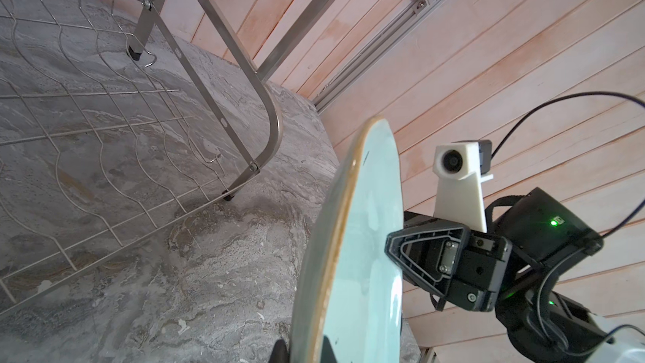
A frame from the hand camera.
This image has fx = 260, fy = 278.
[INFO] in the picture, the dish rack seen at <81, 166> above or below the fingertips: above
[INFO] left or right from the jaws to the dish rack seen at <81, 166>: left
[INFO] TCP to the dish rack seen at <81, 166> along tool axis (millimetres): 184
